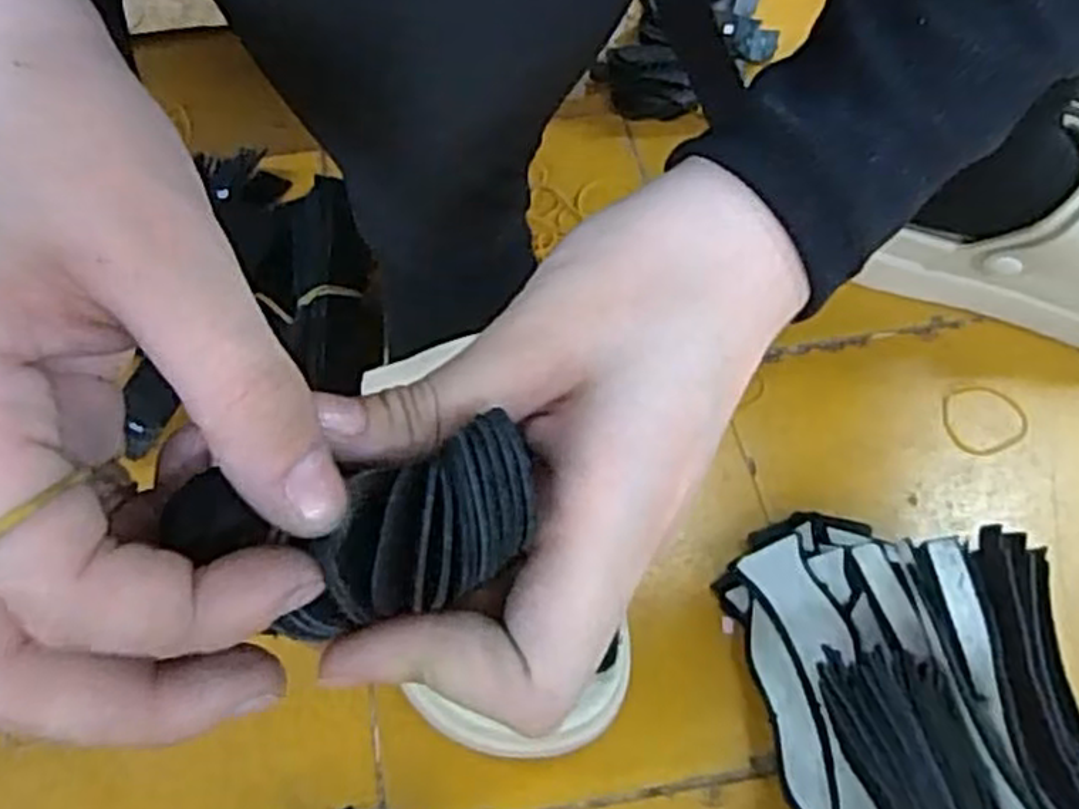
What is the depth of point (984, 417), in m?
0.497
